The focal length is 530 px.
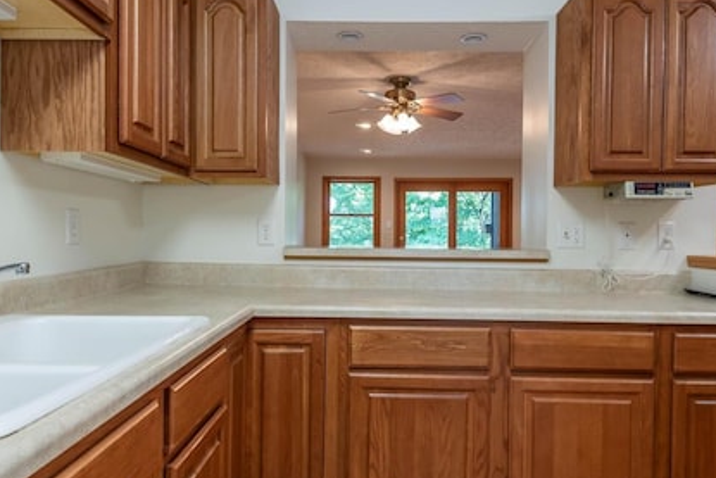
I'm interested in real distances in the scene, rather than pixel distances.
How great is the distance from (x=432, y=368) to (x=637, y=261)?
1.16 m

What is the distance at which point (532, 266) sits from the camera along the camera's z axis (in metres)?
2.30

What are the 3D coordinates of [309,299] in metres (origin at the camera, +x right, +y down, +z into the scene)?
(-0.18, 0.22, 1.96)

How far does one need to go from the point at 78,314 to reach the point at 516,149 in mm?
6268

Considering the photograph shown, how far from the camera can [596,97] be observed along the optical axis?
197 centimetres

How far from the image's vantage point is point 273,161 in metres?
2.21

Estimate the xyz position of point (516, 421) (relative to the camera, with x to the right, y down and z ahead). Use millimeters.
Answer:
(532, 611, 1748)

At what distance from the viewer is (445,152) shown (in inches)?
287

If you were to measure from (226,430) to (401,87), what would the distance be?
3112 mm

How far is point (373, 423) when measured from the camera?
1.80m

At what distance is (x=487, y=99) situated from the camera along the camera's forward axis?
15.1 ft

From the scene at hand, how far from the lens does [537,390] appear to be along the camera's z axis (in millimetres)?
1741

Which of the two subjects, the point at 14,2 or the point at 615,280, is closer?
the point at 14,2

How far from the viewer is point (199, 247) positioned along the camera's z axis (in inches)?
93.8

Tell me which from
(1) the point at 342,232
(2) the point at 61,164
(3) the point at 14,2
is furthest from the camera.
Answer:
(1) the point at 342,232

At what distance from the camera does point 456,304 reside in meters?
1.87

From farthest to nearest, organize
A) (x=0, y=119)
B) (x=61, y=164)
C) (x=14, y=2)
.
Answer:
(x=61, y=164)
(x=0, y=119)
(x=14, y=2)

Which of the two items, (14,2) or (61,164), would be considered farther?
(61,164)

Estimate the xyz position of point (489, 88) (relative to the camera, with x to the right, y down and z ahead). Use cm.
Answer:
(108, -124, 430)

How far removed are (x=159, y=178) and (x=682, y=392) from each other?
2.07m

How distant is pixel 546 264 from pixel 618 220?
38 centimetres

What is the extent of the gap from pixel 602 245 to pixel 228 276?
1668mm

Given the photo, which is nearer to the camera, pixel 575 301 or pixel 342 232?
pixel 575 301
